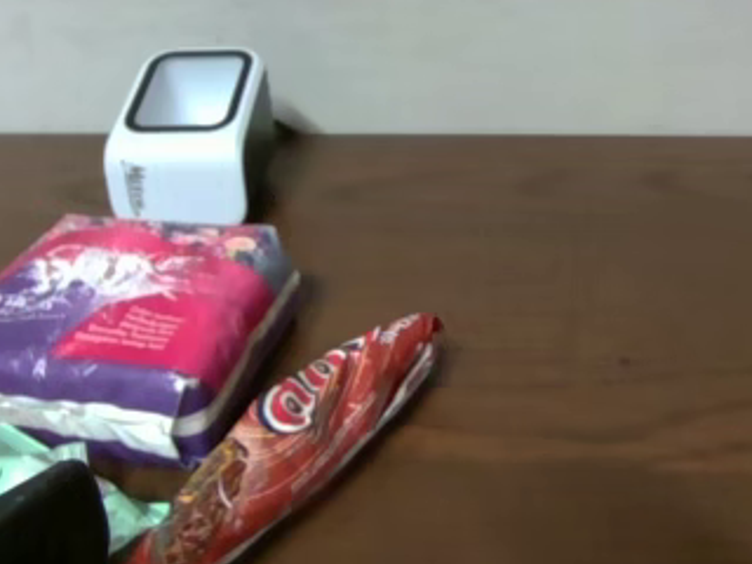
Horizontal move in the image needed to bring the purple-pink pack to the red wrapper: right.
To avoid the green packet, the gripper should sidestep right.
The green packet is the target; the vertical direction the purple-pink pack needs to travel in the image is down.
